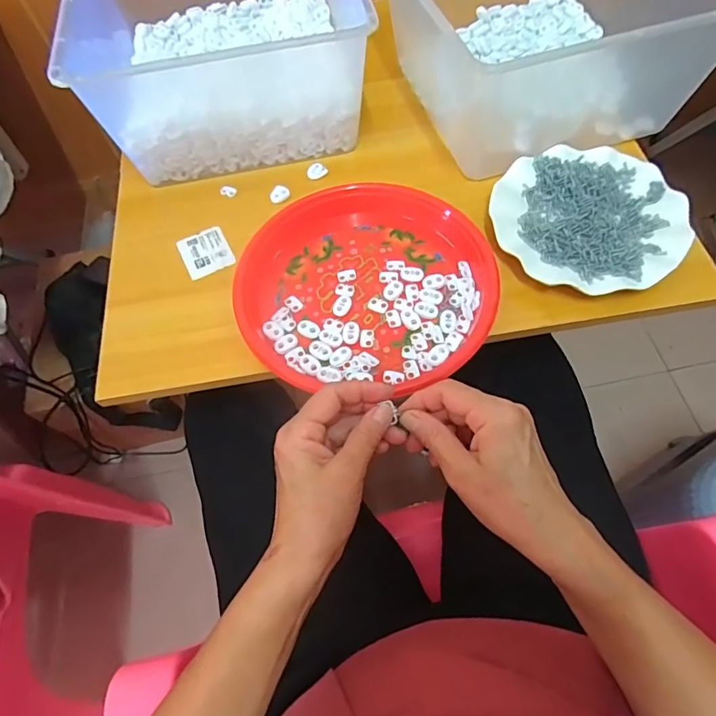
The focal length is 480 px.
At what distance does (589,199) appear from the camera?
1.582 feet

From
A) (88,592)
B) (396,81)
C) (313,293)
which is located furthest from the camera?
(88,592)

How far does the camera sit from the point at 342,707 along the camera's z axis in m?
0.33

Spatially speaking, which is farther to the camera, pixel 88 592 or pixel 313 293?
pixel 88 592

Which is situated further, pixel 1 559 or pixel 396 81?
pixel 396 81

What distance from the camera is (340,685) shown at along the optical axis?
1.116 ft

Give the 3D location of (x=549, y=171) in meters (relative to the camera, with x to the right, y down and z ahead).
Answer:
(0.199, -0.194, 0.495)

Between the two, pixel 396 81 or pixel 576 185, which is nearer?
pixel 576 185

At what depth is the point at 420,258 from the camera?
475mm

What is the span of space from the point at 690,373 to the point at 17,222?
1502 mm

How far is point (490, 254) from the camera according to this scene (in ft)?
1.46

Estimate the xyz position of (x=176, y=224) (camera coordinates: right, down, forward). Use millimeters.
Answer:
(-197, -145, 516)

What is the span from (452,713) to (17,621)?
504 millimetres

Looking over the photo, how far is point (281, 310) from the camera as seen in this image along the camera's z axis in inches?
17.82

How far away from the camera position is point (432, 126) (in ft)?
1.85

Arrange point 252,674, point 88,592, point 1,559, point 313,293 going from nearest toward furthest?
point 252,674
point 313,293
point 1,559
point 88,592

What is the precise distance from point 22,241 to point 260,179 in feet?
2.89

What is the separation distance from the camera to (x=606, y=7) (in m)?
0.58

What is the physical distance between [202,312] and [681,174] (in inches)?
43.79

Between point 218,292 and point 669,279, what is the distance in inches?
16.75

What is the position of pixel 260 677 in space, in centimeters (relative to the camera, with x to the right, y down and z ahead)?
(-5.8, 18.9, 28.1)

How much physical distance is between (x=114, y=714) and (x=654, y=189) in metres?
0.64

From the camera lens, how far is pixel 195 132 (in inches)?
19.33
